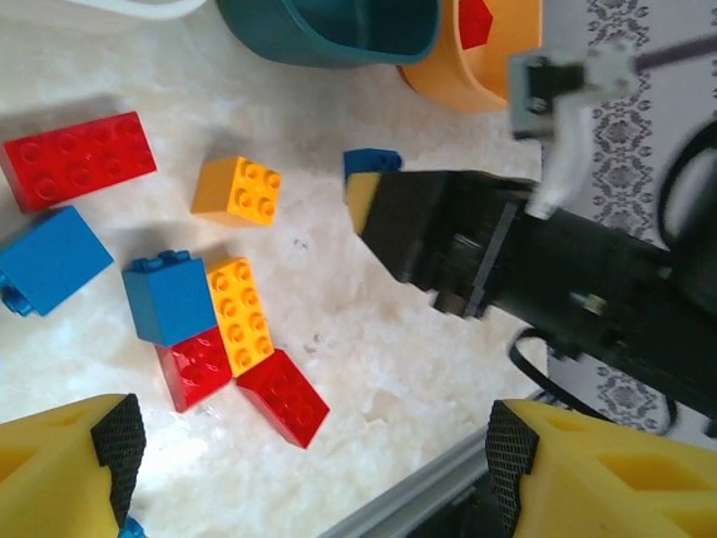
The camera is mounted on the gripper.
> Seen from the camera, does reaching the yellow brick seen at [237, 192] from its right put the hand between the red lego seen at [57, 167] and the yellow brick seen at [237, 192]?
No.
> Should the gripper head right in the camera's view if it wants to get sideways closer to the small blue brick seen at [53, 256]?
No.
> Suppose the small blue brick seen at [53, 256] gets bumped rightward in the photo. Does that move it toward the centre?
Yes.
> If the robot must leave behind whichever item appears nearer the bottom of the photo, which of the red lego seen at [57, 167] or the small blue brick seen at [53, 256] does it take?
The red lego.
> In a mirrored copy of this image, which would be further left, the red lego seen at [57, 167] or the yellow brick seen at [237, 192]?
The yellow brick.
